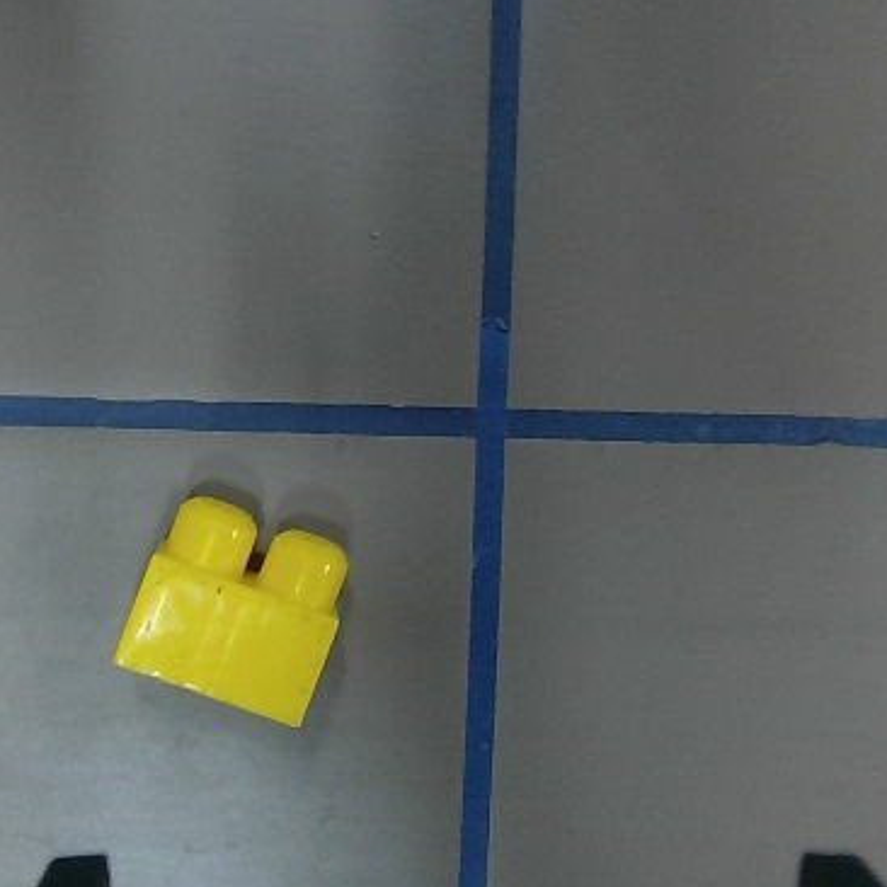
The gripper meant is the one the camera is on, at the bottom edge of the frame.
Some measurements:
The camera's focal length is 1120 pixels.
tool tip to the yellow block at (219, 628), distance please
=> 20.2 centimeters in a straight line.
